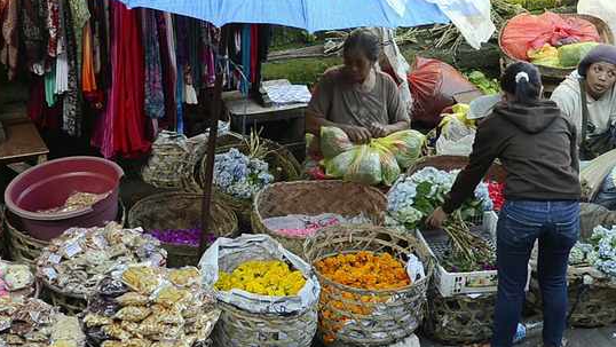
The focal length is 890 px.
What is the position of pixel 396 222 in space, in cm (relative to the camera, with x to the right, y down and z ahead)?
(53, 30, 535)

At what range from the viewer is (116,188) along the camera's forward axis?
206 inches

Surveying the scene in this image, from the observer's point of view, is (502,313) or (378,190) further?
(378,190)

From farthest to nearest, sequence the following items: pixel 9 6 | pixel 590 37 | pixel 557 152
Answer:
pixel 590 37, pixel 9 6, pixel 557 152

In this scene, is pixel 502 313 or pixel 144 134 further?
pixel 144 134

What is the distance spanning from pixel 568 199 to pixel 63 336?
8.33 feet

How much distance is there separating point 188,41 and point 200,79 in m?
0.32

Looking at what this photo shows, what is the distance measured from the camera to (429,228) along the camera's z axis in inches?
216

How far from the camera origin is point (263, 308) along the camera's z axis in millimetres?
4378

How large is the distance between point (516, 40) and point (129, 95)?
11.6 ft

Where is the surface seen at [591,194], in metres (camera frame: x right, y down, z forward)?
(1.88, 0.14, 5.91)

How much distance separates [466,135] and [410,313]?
78.1 inches

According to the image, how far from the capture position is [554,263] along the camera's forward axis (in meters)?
4.74

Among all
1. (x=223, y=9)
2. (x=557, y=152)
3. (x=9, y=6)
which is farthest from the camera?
(x=9, y=6)

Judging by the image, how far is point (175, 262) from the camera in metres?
5.34

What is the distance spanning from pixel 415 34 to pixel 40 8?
402cm

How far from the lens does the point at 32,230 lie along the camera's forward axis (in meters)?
5.05

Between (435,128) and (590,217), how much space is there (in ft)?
5.54

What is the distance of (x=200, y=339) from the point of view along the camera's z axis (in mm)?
4190

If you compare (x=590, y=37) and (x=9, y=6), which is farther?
(x=590, y=37)

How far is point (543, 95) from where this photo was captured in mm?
7454

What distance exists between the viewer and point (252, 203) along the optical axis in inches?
230

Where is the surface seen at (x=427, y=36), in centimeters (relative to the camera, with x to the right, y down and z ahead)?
(115, -132, 856)
